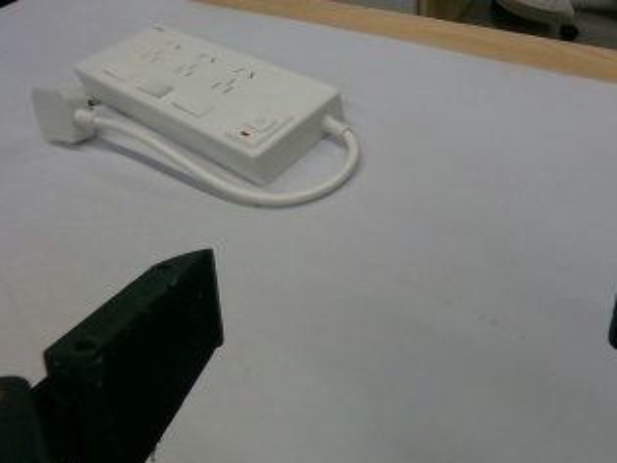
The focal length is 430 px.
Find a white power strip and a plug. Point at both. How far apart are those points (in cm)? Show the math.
White power strip: at (236, 106), depth ≈ 28.9 cm
Plug: at (57, 102), depth ≈ 29.3 cm
Offset in the image plane ≈ 12.6 cm
Depth offset = 29.3 − 28.9 = 0.4 cm
Total distance = √(offset in the image plane² + depth offset²) = √(12.6² + 0.4²) = 12.6 cm
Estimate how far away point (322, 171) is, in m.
0.280
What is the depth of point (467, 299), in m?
0.213
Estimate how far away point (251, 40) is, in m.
0.405
